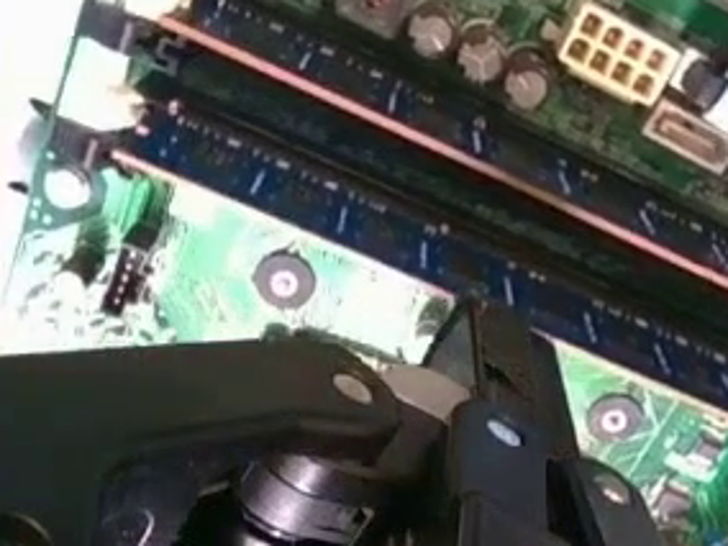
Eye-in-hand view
Q1. If you measured from the camera, would pixel (326,224) or pixel (137,252) be closer?
A1. Pixel (326,224) is closer to the camera.

Q2. If you measured from the camera, would pixel (631,178) or pixel (534,537) be closer?
A2. Pixel (534,537) is closer to the camera.

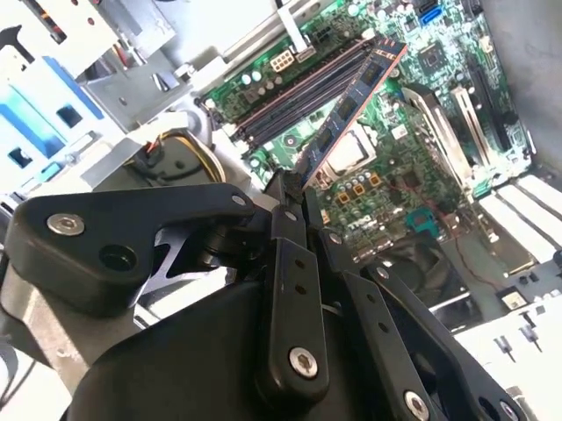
Q3. If you measured from the camera, would pixel (51,35) or pixel (505,101) be closer?
A3. Pixel (51,35) is closer to the camera.

Q4. If you measured from the camera, would pixel (308,240) or pixel (165,27) be closer?
A4. Pixel (308,240) is closer to the camera.

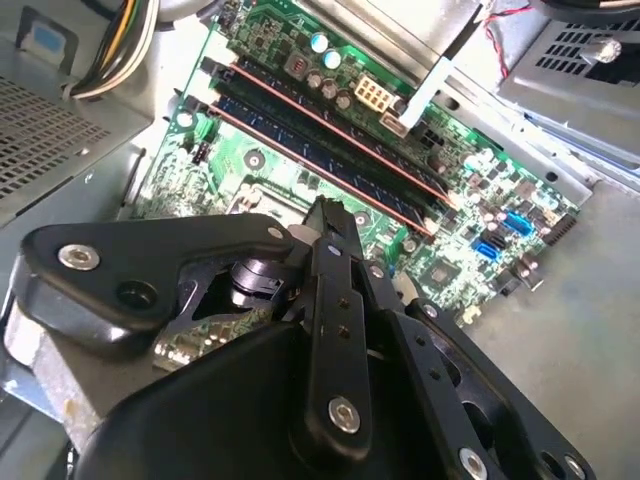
Q5. If you measured from the camera, would pixel (551,46) or pixel (50,210) be closer?
A5. Pixel (50,210) is closer to the camera.

Q6. If you measured from the camera, would pixel (141,253) or pixel (432,74) be closer?
A6. Pixel (141,253) is closer to the camera.

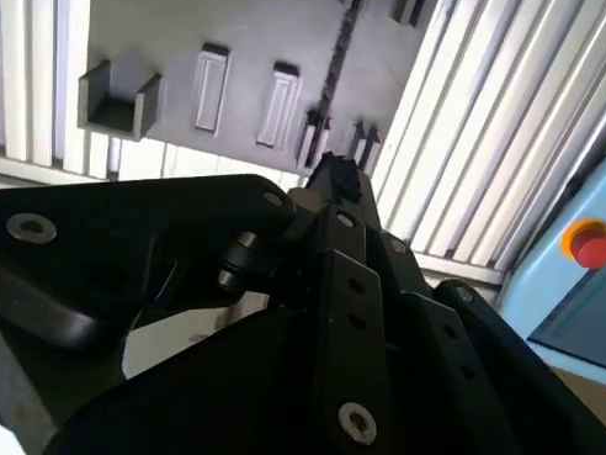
Q7. If you measured from the camera, would pixel (450,191) or pixel (565,65) be closer?
A7. Pixel (565,65) is closer to the camera.

Q8. If you measured from the camera, would pixel (164,234) or pixel (552,247) be closer?
A8. Pixel (164,234) is closer to the camera.

